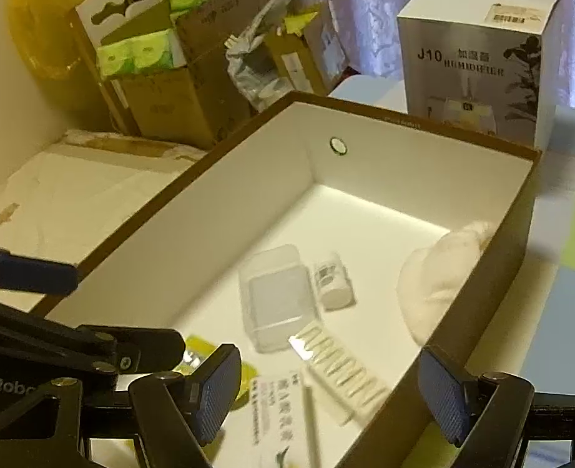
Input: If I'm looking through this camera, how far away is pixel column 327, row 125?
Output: Roughly 43.3 cm.
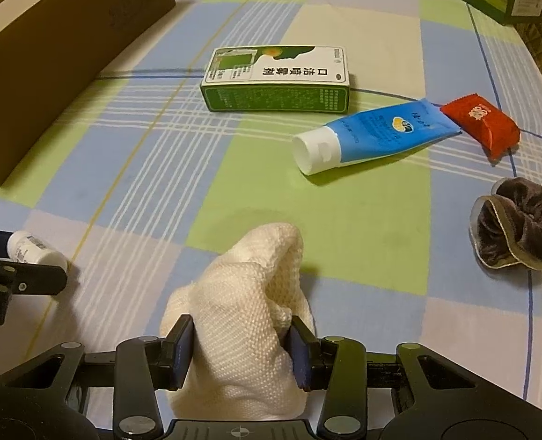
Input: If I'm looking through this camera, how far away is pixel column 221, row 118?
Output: Roughly 27.1 cm.
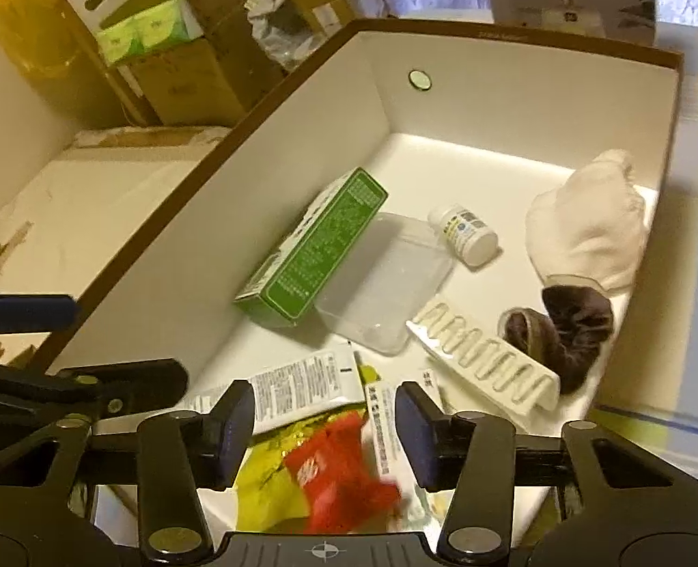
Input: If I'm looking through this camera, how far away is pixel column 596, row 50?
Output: Roughly 26.1 cm.
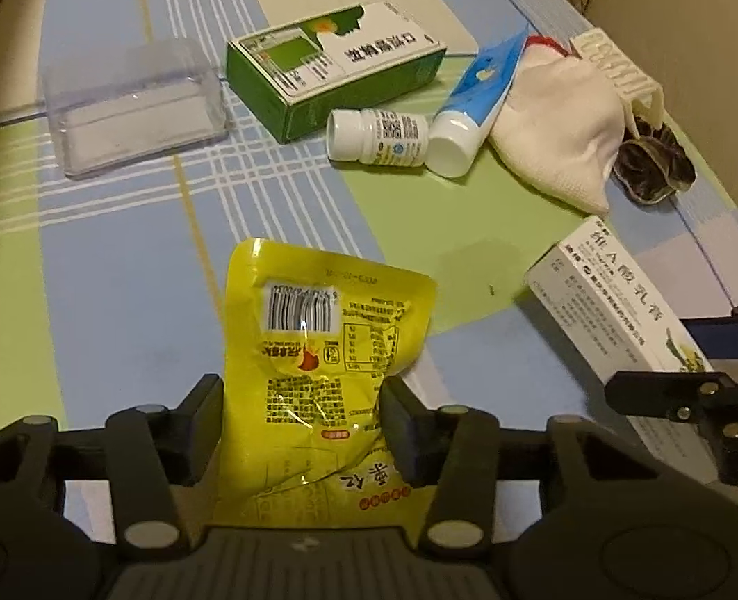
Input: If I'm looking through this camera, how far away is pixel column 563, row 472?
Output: Roughly 7.9 cm.
